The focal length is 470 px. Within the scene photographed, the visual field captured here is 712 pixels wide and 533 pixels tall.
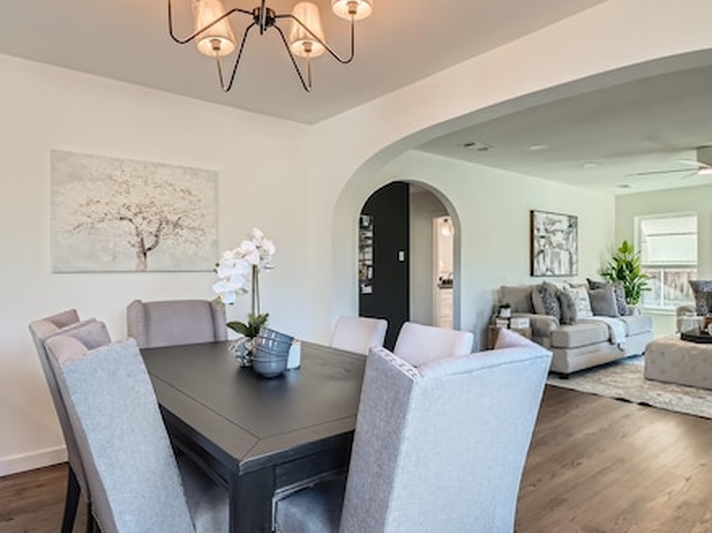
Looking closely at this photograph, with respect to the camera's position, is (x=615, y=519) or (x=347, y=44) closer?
(x=615, y=519)

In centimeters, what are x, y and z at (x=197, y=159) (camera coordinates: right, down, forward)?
(-112, -76, 353)

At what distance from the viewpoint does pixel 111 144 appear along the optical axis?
320cm

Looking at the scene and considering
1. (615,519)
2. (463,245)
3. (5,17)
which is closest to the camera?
(615,519)

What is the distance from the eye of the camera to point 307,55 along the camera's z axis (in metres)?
2.20

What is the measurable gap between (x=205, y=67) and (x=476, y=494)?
280 centimetres

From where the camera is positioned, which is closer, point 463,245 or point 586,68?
point 586,68

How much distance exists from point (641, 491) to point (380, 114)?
2.82 metres

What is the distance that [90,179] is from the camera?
10.2ft

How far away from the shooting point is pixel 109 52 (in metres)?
2.81

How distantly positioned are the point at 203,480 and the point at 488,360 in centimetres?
107

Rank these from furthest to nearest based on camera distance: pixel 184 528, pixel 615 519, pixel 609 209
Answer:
pixel 609 209 > pixel 615 519 > pixel 184 528

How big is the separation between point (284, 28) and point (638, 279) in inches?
264

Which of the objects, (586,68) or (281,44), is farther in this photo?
(281,44)

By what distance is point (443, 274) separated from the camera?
291 inches

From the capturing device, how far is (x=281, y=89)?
329cm

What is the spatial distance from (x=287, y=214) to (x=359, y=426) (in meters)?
3.04

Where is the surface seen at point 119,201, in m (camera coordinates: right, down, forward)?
(-1.51, -0.41, 3.21)

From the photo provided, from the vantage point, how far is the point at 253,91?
3339mm

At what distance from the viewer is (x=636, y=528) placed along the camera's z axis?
1.97 metres

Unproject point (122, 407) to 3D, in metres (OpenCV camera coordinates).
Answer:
(-0.58, 0.36, 1.23)

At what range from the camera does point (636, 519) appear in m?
2.05

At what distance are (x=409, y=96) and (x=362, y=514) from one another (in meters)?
2.70
